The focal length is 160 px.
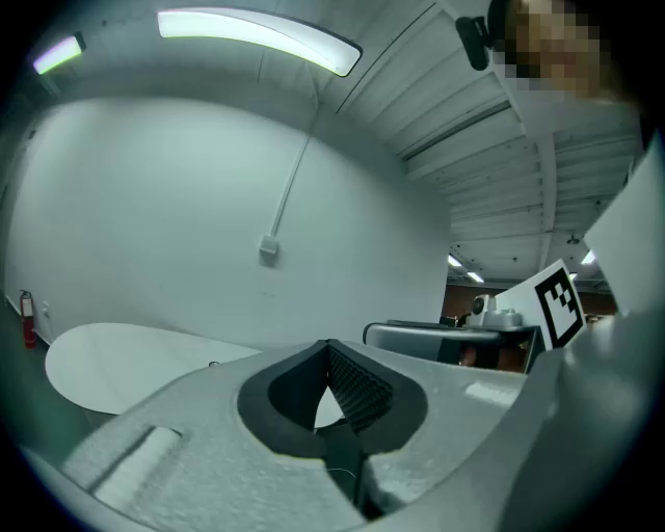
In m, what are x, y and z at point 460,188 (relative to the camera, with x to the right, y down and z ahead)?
(1.578, -0.911, 1.472)

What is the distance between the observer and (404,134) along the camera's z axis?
3.791ft

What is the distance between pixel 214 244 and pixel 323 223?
64.5 cm

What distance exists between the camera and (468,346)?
7.9 cm

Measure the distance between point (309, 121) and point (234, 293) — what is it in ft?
4.308

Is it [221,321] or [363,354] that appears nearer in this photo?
[363,354]

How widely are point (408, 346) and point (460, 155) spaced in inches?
66.91

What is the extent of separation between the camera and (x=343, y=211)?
41.45 inches

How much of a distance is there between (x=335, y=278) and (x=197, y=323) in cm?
84.0

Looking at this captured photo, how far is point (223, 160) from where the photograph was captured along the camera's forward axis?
71.2 centimetres

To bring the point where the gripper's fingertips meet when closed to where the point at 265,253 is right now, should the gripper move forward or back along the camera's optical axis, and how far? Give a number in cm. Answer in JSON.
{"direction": "forward", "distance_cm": 71.8}

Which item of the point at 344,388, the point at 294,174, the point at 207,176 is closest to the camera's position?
the point at 344,388

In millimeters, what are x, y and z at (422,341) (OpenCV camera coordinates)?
(65, 55, 95)

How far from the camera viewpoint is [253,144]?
782 millimetres

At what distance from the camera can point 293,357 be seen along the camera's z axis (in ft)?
0.260

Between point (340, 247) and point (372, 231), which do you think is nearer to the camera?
point (340, 247)

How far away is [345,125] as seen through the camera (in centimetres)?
109.5

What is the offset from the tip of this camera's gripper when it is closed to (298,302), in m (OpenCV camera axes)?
(-0.196, 0.180, 0.794)

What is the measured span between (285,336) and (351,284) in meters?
0.545

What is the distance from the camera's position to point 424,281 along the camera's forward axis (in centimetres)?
146.3

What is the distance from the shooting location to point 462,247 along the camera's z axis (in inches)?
109.81

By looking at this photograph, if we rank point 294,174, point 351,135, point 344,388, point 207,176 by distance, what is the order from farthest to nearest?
point 351,135 → point 294,174 → point 207,176 → point 344,388

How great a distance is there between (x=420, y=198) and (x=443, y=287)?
3.532 ft

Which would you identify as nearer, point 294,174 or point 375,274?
point 294,174

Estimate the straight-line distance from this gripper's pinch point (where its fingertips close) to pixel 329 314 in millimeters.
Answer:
924

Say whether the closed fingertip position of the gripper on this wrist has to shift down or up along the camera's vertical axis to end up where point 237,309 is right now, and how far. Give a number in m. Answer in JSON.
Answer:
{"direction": "down", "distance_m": 0.191}

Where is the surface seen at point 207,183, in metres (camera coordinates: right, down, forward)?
(-0.679, -0.443, 0.678)
